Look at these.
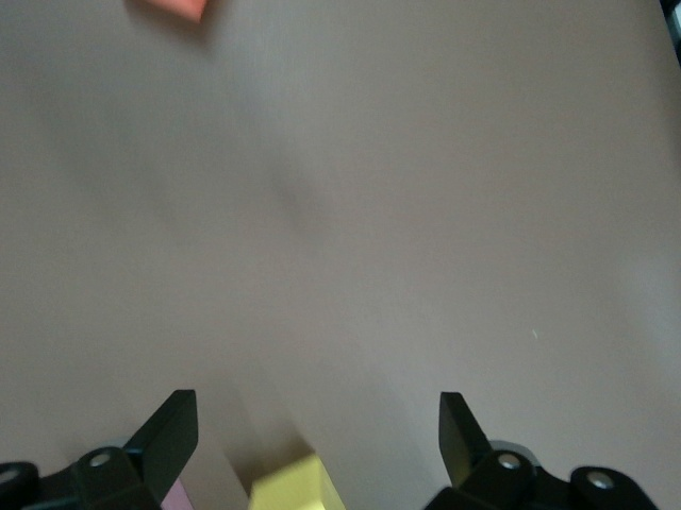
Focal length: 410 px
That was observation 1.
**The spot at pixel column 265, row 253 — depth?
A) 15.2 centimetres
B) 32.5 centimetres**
B

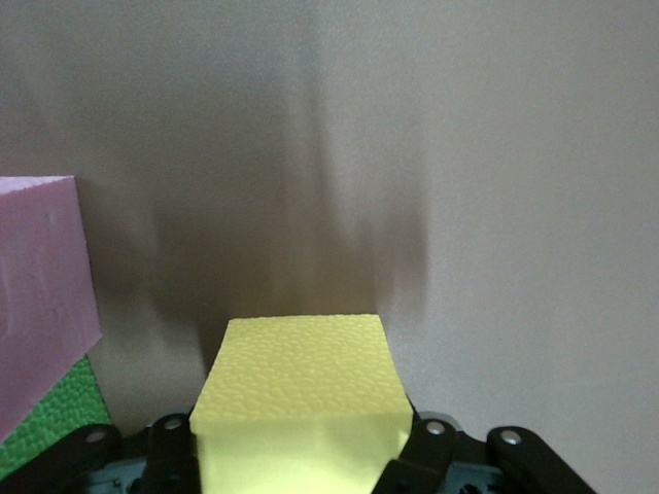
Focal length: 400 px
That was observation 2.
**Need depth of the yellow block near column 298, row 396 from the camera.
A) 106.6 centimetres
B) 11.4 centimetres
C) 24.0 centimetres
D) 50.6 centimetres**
B

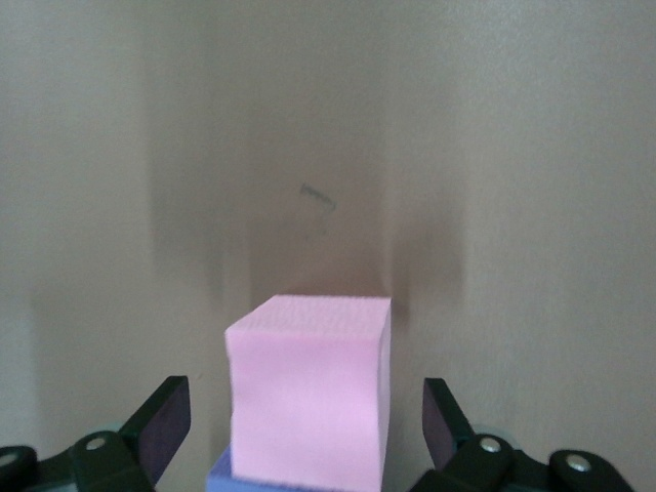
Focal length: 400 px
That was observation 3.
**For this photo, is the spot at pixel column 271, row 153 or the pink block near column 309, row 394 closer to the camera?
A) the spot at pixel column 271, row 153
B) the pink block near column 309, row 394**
B

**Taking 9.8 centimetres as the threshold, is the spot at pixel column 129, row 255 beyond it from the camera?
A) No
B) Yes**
B

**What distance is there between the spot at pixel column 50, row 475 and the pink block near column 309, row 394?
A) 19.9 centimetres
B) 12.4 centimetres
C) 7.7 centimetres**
C

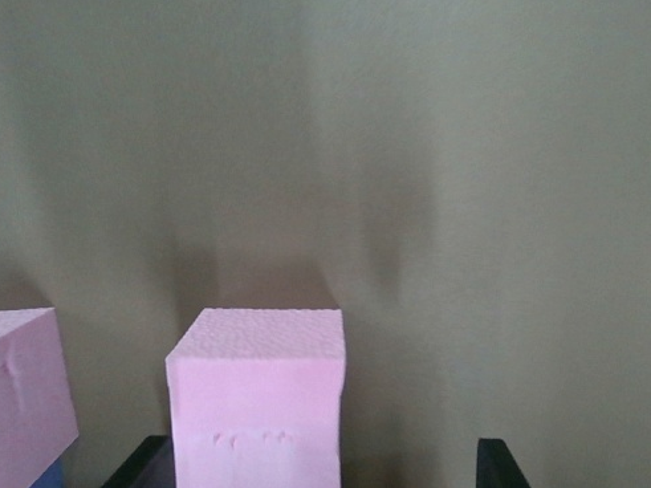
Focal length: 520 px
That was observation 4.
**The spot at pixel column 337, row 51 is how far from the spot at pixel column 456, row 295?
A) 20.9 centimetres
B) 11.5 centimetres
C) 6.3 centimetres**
B

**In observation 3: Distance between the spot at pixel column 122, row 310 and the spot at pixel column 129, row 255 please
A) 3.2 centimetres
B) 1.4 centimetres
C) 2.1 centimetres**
A

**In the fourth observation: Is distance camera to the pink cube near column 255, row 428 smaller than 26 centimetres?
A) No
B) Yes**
B

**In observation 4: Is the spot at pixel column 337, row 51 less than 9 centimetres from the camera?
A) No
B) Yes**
A

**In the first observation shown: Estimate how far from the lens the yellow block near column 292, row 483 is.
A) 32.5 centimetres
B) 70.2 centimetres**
A

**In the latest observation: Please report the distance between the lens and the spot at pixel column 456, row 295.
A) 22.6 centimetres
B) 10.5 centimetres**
A

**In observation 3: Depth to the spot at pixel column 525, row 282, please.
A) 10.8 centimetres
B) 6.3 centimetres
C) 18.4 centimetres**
C

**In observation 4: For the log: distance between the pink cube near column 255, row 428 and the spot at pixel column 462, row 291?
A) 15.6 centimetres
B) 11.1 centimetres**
B

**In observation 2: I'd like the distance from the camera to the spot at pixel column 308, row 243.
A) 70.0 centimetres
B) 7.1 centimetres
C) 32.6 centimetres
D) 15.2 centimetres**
D

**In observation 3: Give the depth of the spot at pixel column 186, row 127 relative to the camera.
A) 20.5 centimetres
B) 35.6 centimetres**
A

